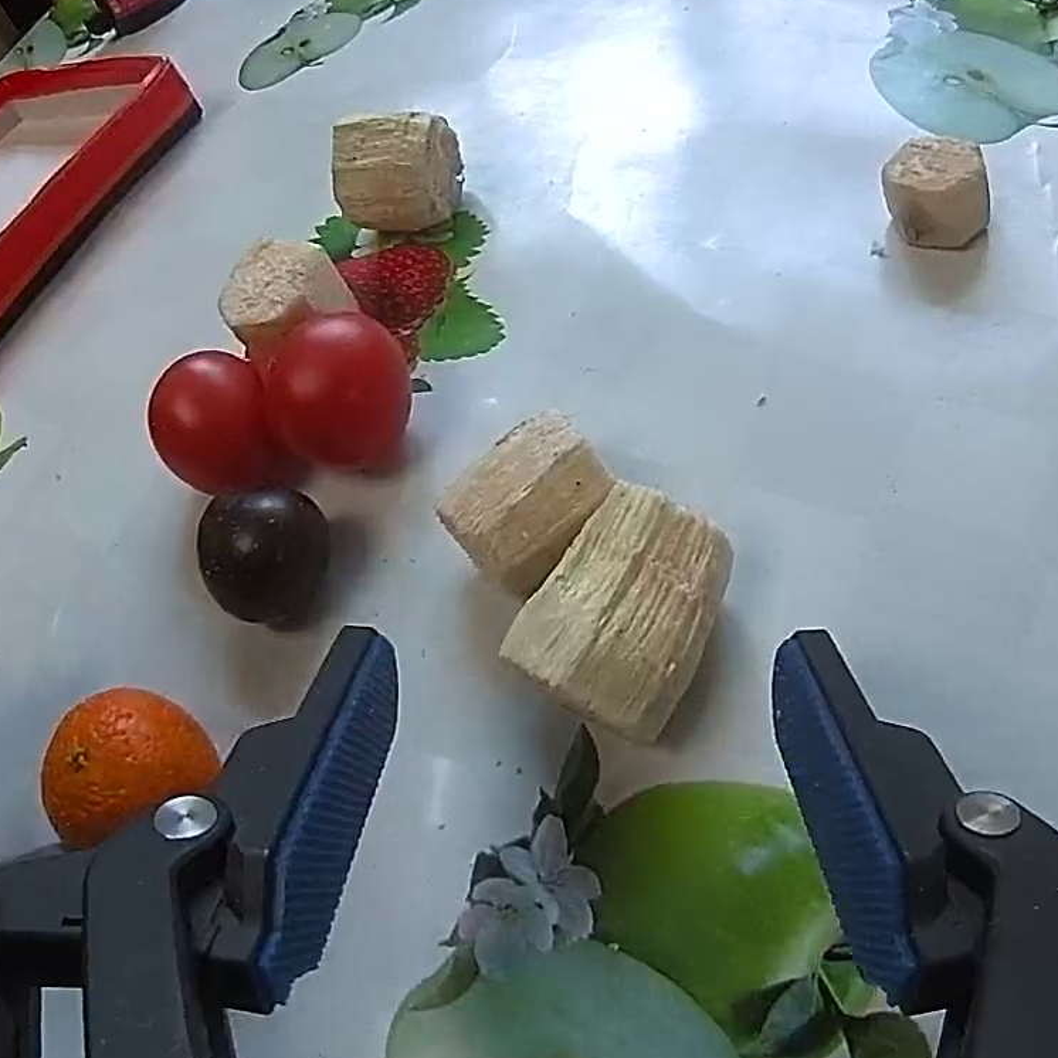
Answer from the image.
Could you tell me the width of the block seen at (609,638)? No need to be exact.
Approximately 26 mm

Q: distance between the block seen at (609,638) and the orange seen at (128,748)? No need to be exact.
Approximately 86 mm

